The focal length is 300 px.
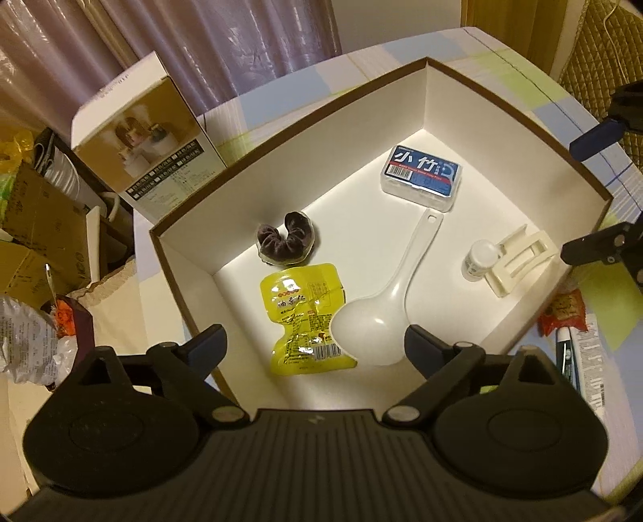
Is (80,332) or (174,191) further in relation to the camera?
(80,332)

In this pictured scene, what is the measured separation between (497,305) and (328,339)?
17.4 cm

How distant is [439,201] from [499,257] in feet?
0.29

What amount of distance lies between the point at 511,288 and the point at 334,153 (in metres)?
0.23

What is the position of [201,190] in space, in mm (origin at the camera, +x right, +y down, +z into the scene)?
(-98, -56, 241)

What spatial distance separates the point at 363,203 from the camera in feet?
1.10

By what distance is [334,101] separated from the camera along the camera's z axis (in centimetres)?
25.2

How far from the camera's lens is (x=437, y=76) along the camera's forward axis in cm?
27.1

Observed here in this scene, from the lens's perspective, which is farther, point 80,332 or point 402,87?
point 80,332

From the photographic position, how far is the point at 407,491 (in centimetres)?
3.7

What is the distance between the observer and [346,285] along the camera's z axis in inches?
11.90

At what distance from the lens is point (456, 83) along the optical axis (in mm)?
255

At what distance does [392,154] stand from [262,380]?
0.27 m

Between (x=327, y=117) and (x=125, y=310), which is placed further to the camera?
(x=125, y=310)

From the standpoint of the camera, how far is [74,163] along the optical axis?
1.02 metres

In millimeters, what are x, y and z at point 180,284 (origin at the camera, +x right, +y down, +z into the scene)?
(-110, 24, 226)

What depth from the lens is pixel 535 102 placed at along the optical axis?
35.1 centimetres

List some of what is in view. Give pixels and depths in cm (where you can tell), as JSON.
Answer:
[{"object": "tube", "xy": [570, 357]}, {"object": "white ladle", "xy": [385, 305], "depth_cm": 27.1}, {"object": "yellow snack pouch", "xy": [305, 317], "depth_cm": 27.8}, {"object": "dark scrunchie", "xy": [286, 243], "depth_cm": 29.3}, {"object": "cream clip", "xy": [518, 257], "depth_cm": 25.5}, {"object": "printed carton", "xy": [140, 136], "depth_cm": 26.7}]
